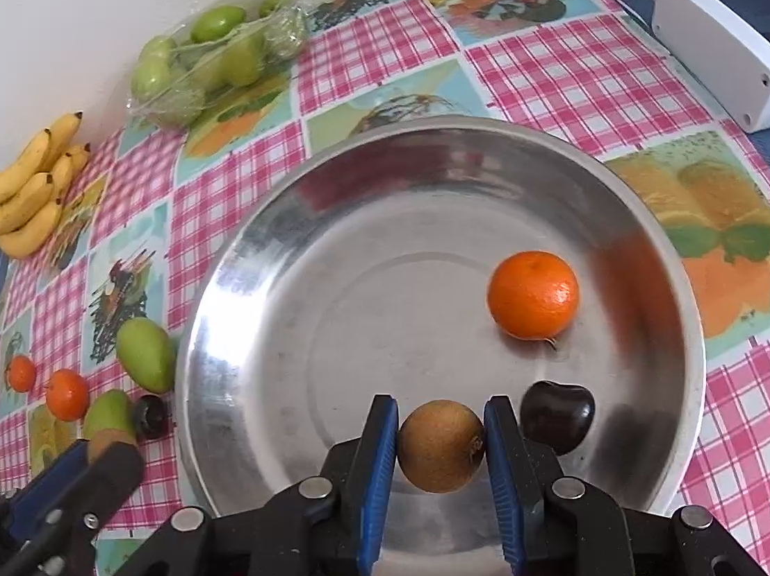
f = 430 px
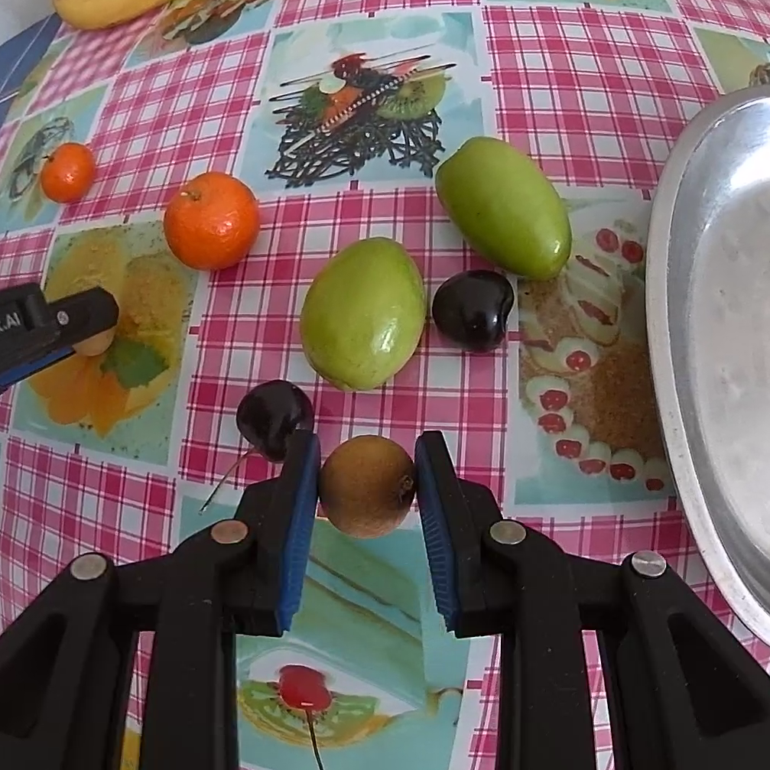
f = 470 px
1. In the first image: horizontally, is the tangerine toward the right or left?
Right.
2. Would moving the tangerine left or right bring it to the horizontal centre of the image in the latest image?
Right.
